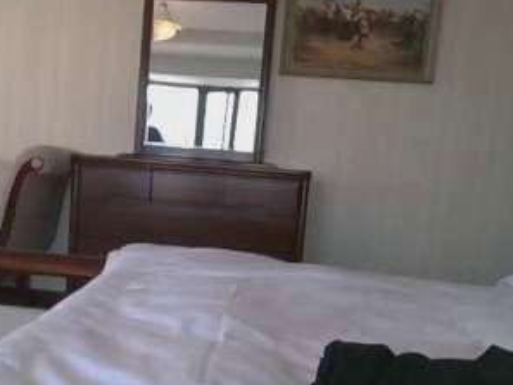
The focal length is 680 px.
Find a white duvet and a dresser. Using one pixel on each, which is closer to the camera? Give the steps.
White duvet: pixel (178, 363), depth ≈ 75.6 cm
Dresser: pixel (130, 199), depth ≈ 325.4 cm
Comparison: 75.6 < 325.4
Closer: white duvet
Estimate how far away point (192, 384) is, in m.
0.687
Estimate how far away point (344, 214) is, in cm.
363.3
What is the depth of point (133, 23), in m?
3.608
